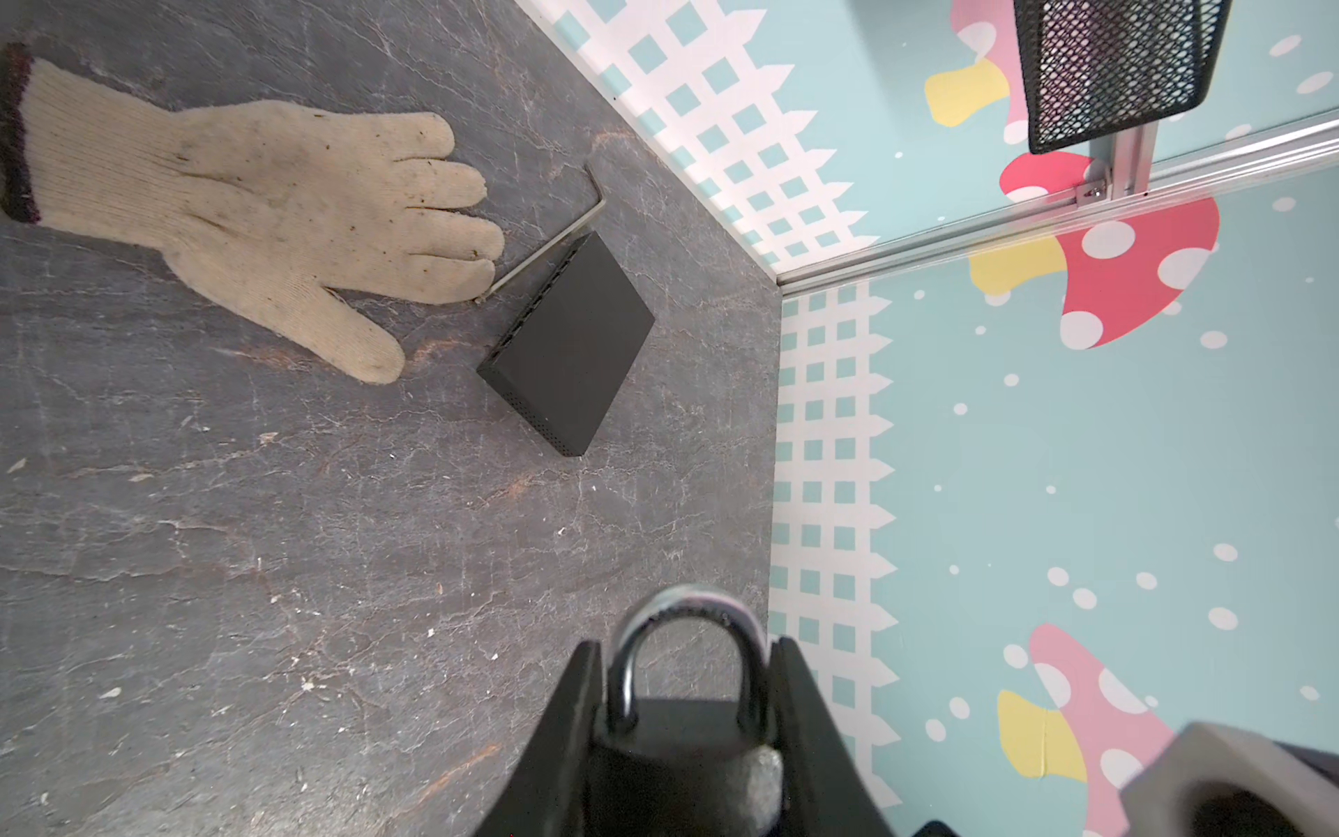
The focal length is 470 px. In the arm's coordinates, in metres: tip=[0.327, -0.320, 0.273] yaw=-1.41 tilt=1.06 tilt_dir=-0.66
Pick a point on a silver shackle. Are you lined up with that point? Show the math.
Silver shackle: pixel (687, 599)
Spot straight below the gripper: (674, 674)
Error right in the image ≈ -0.010 m (measured in the arm's xy plane; from this camera angle, the point appears right of the landing spot)
Error up in the image ≈ 0.016 m
Image right, in the arm's axes = (cos(yaw), sin(yaw)) = (cos(-1.41), sin(-1.41)) = (0.160, -0.987)
Image up, in the arm's axes = (-sin(yaw), cos(yaw)) = (0.987, 0.160)
Move = error right × image right + error up × image up = -0.010 × (0.160, -0.987) + 0.016 × (0.987, 0.160) = (0.014, 0.012) m
New position = tip + move = (0.327, -0.320) + (0.014, 0.012) = (0.341, -0.308) m
Length of the move = √(0.014² + 0.012²) = 0.018 m
Lined up (within 0.02 m)? 0.018 < 0.02, so yes
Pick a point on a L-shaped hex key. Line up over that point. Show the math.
L-shaped hex key: pixel (551, 250)
Spot straight below the gripper: (674, 674)
Error right in the image ≈ 0.157 m (measured in the arm's xy plane; from this camera angle, the point appears left of the landing spot)
Error up in the image ≈ 0.229 m
Image right, in the arm's axes = (cos(yaw), sin(yaw)) = (cos(-1.41), sin(-1.41)) = (0.160, -0.987)
Image up, in the arm's axes = (-sin(yaw), cos(yaw)) = (0.987, 0.160)
Move = error right × image right + error up × image up = 0.157 × (0.160, -0.987) + 0.229 × (0.987, 0.160) = (0.251, -0.118) m
New position = tip + move = (0.327, -0.320) + (0.251, -0.118) = (0.578, -0.438) m
Length of the move = √(0.251² + (-0.118)²) = 0.277 m
Already lined up (within 0.02 m)? 0.277 ≥ 0.02, so no
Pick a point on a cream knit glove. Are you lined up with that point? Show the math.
Cream knit glove: pixel (253, 210)
Spot straight below the gripper: (674, 674)
Error right in the image ≈ -0.034 m
Error up in the image ≈ 0.170 m
Image right, in the arm's axes = (cos(yaw), sin(yaw)) = (cos(-1.41), sin(-1.41)) = (0.160, -0.987)
Image up, in the arm's axes = (-sin(yaw), cos(yaw)) = (0.987, 0.160)
Move = error right × image right + error up × image up = -0.034 × (0.160, -0.987) + 0.170 × (0.987, 0.160) = (0.162, 0.061) m
New position = tip + move = (0.327, -0.320) + (0.162, 0.061) = (0.489, -0.259) m
Length of the move = √(0.162² + 0.061²) = 0.173 m
Lined up (within 0.02 m)? 0.173 ≥ 0.02, so no
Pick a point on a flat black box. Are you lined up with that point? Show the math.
Flat black box: pixel (572, 340)
Spot straight below the gripper: (674, 674)
Error right in the image ≈ 0.164 m (measured in the arm's xy plane; from this camera angle, the point appears left of the landing spot)
Error up in the image ≈ 0.150 m
Image right, in the arm's axes = (cos(yaw), sin(yaw)) = (cos(-1.41), sin(-1.41)) = (0.160, -0.987)
Image up, in the arm's axes = (-sin(yaw), cos(yaw)) = (0.987, 0.160)
Move = error right × image right + error up × image up = 0.164 × (0.160, -0.987) + 0.150 × (0.987, 0.160) = (0.174, -0.138) m
New position = tip + move = (0.327, -0.320) + (0.174, -0.138) = (0.501, -0.458) m
Length of the move = √(0.174² + (-0.138)²) = 0.222 m
Lined up (within 0.02 m)? 0.222 ≥ 0.02, so no
